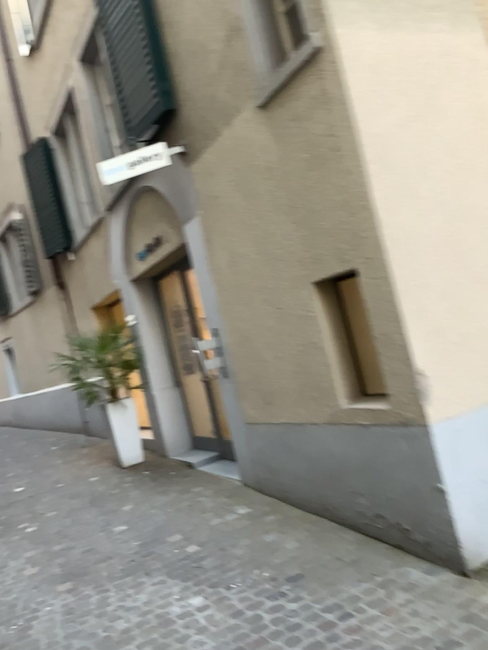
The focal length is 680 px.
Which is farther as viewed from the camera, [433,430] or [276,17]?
[276,17]

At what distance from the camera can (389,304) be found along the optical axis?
131 inches

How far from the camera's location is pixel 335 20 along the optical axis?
131 inches

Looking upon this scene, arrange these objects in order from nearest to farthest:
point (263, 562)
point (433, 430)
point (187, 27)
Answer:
point (433, 430)
point (263, 562)
point (187, 27)

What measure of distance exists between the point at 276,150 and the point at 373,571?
7.87 ft

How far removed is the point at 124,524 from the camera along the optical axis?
5017mm

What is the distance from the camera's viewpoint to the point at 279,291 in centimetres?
432

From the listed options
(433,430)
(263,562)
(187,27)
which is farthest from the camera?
(187,27)

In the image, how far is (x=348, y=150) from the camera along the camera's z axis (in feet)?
11.0

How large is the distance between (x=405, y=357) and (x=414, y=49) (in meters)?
1.62

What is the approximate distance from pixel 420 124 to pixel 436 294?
891 mm

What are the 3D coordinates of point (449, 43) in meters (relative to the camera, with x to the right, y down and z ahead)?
(1.11, -1.52, 3.64)

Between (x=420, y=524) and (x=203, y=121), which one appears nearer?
(x=420, y=524)

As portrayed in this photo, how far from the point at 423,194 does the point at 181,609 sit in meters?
2.42

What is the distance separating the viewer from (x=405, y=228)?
10.9 ft

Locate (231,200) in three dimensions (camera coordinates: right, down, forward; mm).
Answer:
(-84, -869, 4702)

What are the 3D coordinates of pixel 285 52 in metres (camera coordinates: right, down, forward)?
(0.24, -1.60, 3.96)

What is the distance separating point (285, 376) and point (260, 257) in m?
0.81

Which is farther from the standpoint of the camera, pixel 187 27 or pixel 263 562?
pixel 187 27

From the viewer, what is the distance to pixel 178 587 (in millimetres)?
3702

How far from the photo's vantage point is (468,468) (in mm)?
3302

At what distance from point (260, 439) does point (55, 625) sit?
1947 millimetres

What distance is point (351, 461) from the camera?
396 cm
